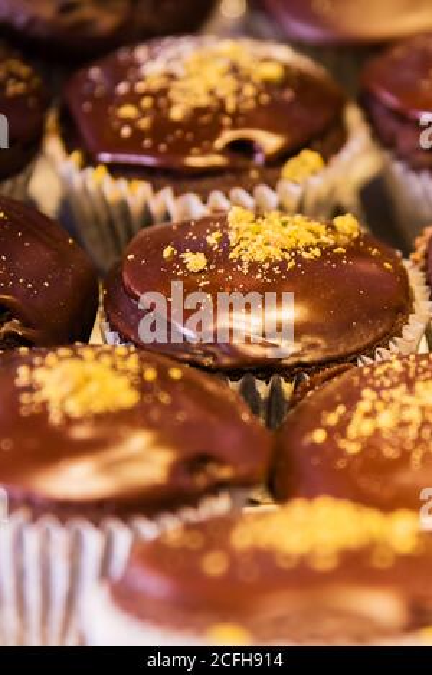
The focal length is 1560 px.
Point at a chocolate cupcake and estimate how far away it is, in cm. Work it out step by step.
Pixel: (203, 137)
Edges: (51, 148), (362, 123)
Apparent span = √((362 − 51)² + (148 − 123)²) = 312 px
Real span ≈ 6.8 cm
Distance from the camera = focal length × real span ÷ apparent span = 1560 × 6.8 ÷ 312 = 34.0 cm
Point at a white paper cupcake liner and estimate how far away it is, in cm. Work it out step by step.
Pixel: (144, 207)
Edges: (72, 210), (378, 170)
Apparent span = √((378 − 72)² + (210 − 170)²) = 309 px
Real span ≈ 6.9 cm
Distance from the camera = focal length × real span ÷ apparent span = 1560 × 6.9 ÷ 309 = 34.8 cm
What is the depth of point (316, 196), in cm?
34.6
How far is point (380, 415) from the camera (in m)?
0.260
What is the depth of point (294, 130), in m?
0.339
